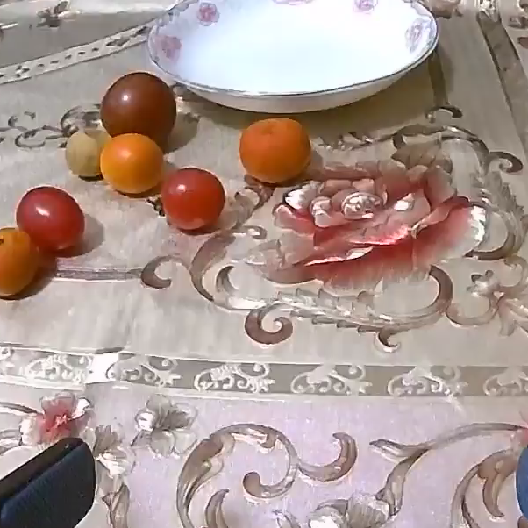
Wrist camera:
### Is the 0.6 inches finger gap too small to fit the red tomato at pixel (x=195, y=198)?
Yes

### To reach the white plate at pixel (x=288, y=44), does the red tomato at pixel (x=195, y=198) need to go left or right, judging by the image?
Right

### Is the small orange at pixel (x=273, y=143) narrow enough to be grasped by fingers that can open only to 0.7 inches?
No

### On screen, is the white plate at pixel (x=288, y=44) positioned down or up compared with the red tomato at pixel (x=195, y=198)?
Up

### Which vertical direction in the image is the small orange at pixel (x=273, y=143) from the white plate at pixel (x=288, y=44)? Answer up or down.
Down

